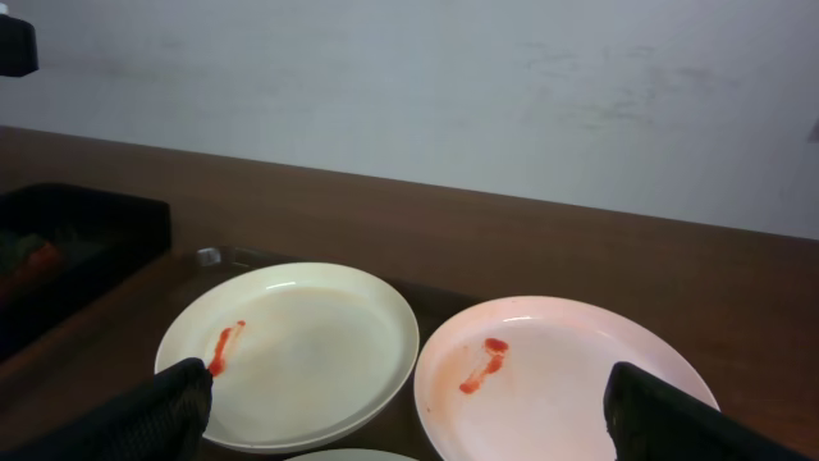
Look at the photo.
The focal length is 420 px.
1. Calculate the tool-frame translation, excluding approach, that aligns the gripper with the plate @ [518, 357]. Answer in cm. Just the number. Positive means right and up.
8.5, -14.9
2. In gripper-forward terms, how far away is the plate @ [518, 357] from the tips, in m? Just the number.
0.175
